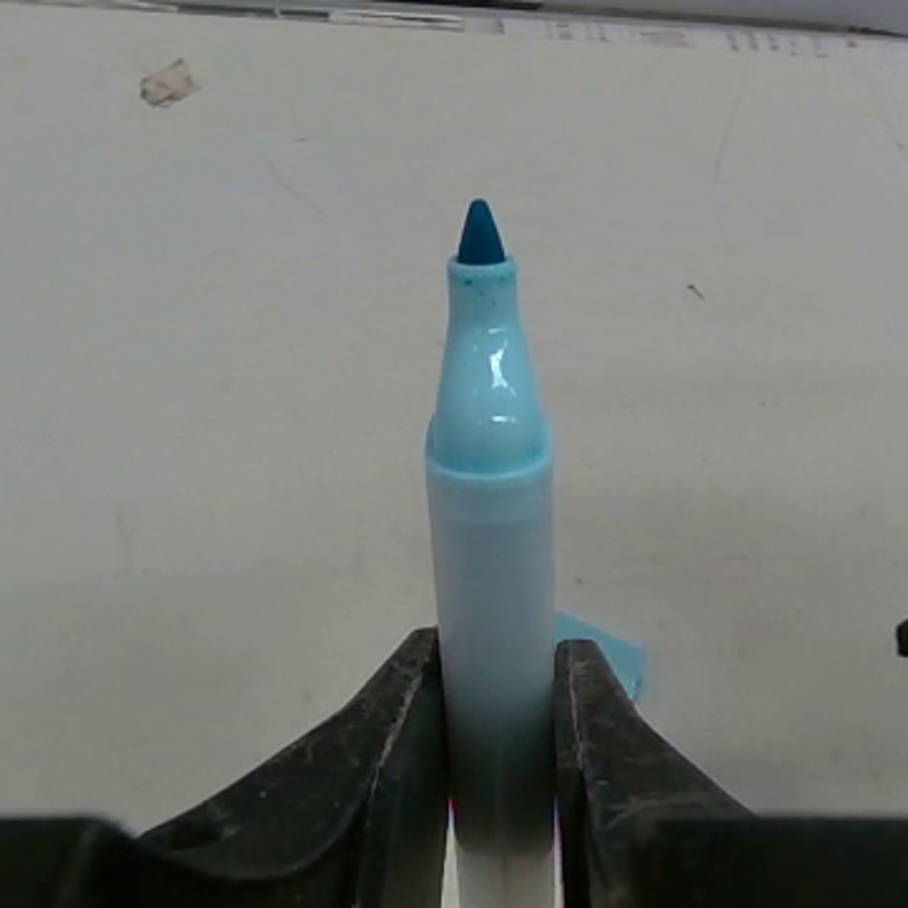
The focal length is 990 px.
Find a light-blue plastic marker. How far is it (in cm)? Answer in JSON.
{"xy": [487, 457], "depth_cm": 10.4}
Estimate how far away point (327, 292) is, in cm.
42.8
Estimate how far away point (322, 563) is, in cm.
37.4
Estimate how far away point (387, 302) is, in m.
0.431
